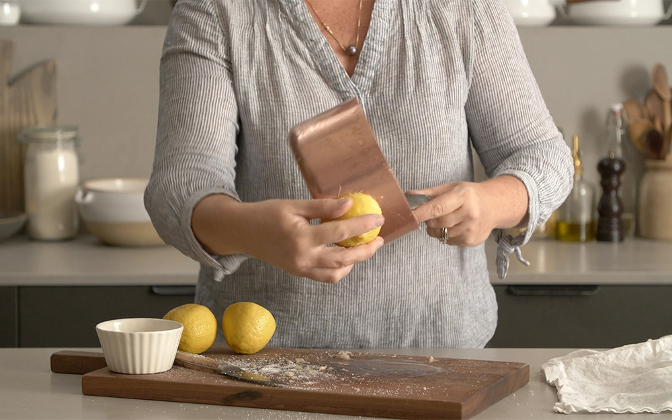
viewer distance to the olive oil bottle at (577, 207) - 2.38 metres.
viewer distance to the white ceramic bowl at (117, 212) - 2.26 metres.
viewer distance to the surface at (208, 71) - 1.63 metres.
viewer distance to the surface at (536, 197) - 1.58 metres.
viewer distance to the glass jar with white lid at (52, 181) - 2.36 metres.
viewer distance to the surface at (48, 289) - 2.07 metres.
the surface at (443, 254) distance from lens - 1.67 metres.
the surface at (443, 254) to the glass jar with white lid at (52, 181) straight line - 0.99 metres.
